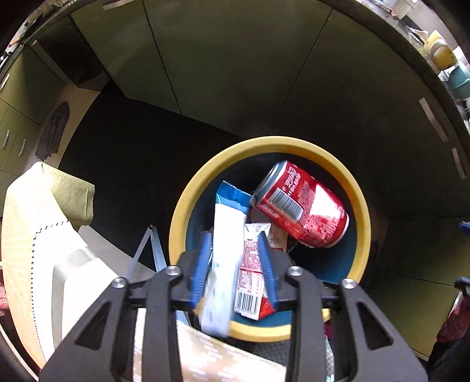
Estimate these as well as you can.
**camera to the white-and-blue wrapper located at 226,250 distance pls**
146mm

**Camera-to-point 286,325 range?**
154mm

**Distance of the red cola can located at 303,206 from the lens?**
177mm

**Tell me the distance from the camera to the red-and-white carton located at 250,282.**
171mm

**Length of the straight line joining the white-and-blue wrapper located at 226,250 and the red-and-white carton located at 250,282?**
56mm

